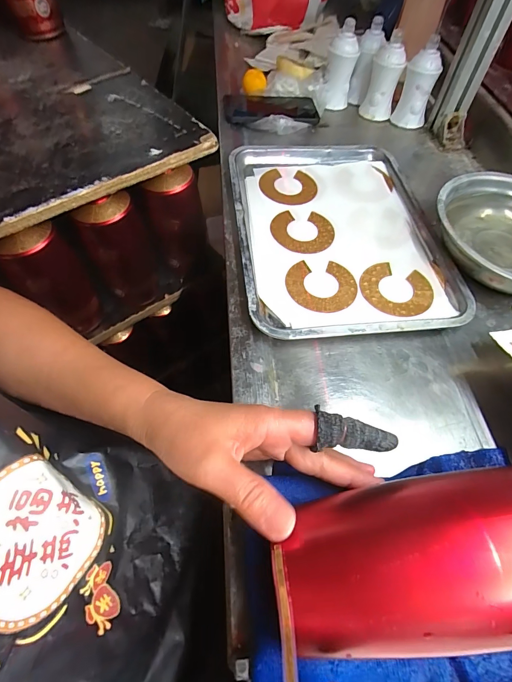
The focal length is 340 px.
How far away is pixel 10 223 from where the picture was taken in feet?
1.119

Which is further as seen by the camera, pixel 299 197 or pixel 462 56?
pixel 462 56

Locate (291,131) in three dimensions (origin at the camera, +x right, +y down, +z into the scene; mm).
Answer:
(61, -355, 583)

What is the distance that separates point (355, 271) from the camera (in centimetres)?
42.1

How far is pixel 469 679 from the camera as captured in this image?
0.225m

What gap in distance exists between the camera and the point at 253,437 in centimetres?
21.1

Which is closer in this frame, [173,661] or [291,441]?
[291,441]

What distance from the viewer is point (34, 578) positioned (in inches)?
7.39

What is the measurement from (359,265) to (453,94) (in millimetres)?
404

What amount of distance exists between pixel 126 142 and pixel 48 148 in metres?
0.088

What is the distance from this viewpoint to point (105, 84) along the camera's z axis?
1.619 feet

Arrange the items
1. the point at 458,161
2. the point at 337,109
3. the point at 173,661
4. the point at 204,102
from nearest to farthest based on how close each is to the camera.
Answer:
the point at 173,661
the point at 458,161
the point at 337,109
the point at 204,102

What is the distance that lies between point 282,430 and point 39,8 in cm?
76.9

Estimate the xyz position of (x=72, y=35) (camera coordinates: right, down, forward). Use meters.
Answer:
(-0.312, -0.519, 0.593)

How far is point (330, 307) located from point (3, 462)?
31.7 centimetres

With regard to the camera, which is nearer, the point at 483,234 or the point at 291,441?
the point at 291,441

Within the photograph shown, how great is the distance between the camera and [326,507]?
0.670 feet

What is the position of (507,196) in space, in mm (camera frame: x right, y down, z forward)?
(341, -195, 460)

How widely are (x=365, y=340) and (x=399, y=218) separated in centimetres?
21.0

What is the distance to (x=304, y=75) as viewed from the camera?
25.45 inches

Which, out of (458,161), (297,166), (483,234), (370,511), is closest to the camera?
(370,511)

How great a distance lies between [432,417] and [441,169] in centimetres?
46.6

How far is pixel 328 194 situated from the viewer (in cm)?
49.5
